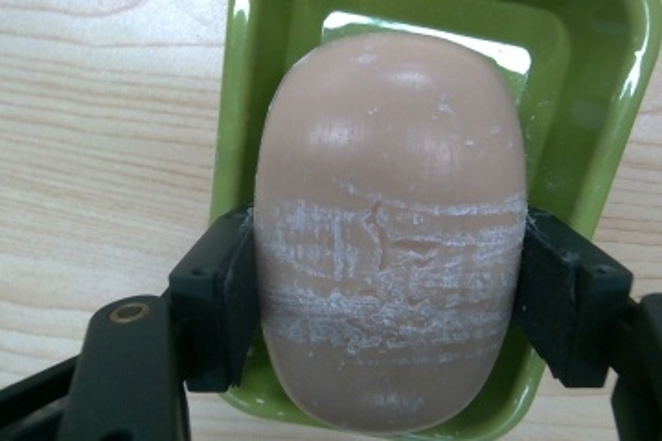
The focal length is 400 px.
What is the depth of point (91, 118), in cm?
12.2
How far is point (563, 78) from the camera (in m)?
0.110
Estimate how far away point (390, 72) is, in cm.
6.6
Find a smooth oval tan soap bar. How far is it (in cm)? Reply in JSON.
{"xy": [390, 184], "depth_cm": 6.8}
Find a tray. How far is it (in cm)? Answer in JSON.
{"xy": [572, 48], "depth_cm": 10.6}
